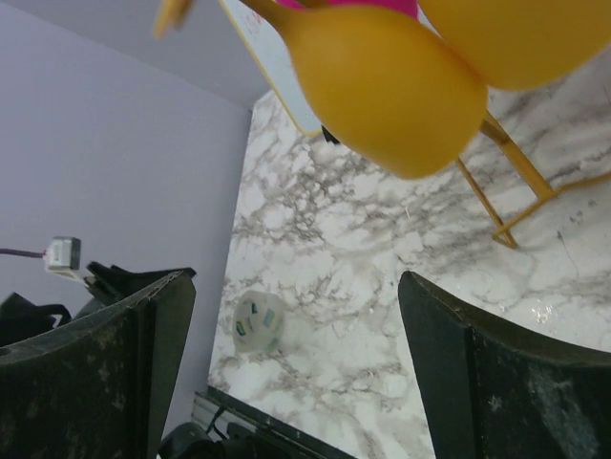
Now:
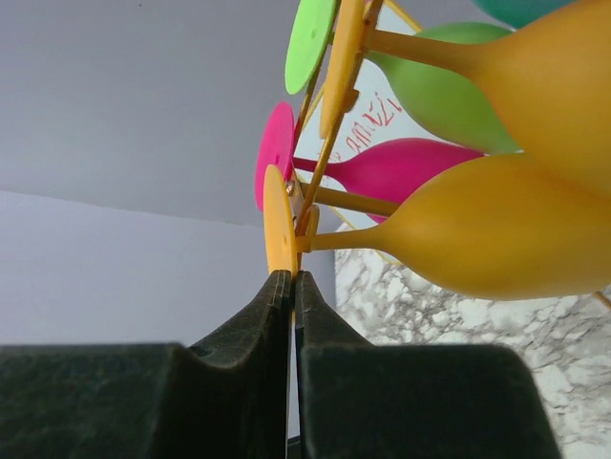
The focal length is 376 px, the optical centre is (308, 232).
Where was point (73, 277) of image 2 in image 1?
out of view
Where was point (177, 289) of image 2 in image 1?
[67, 117]
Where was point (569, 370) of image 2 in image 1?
[426, 235]
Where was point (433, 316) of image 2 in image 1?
[329, 188]
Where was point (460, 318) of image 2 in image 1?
[352, 191]
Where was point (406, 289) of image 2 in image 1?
[311, 162]
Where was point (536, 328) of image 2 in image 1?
[411, 201]
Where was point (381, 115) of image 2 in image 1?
out of view
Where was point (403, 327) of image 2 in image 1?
[300, 197]
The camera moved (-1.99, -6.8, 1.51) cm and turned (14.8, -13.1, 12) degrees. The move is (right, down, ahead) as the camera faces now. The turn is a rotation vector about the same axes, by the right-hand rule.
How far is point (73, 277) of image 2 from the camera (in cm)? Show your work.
Same point in image 1: out of view, so can't triangulate
Depth ~ 81.8 cm
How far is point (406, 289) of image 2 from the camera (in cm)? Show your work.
Same point in image 1: (311, 162)
Lens distortion: small
With the camera's turn undone = (311, 162) rotated by (-14.8, 13.1, -12) degrees = (393, 251)
Shift in y = 251 - 289 = -38 px
Pixels from centre = 251 - 232 = 19 px
Depth = (focal length * move down - pixels from centre * move ahead) / shift = (376 * (-6.8) - 19 * 1.51) / (-38) = (-2556.8 - 28.69) / (-38) = -2585.49 / (-38) = 68.0 cm
